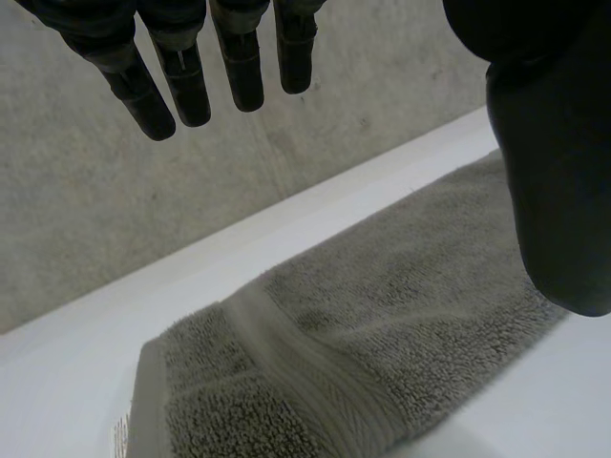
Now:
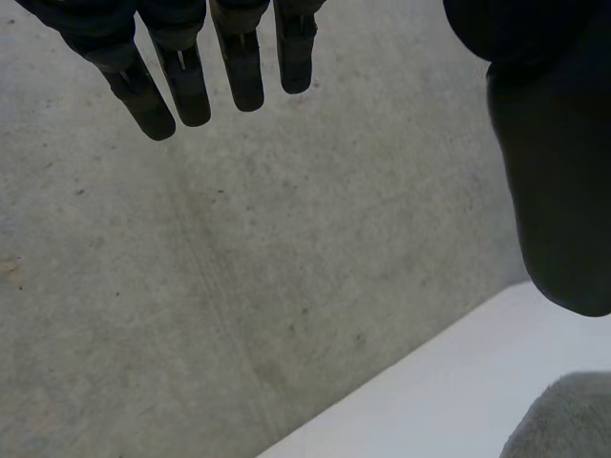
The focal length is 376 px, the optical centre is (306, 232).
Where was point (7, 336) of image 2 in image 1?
[35, 75]
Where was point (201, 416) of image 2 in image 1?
[220, 170]
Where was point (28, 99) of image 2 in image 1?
out of view
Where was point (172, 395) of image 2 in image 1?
[193, 149]
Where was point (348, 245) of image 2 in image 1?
[365, 24]
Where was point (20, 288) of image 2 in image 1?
[35, 26]
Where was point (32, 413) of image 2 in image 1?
[74, 148]
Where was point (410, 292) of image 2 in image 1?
[420, 83]
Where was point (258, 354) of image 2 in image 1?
[270, 122]
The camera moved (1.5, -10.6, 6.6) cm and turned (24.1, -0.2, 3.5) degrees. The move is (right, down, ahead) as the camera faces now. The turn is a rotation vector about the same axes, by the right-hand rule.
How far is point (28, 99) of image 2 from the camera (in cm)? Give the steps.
In image 1: out of view, so can't triangulate
Depth ≈ 58.0 cm
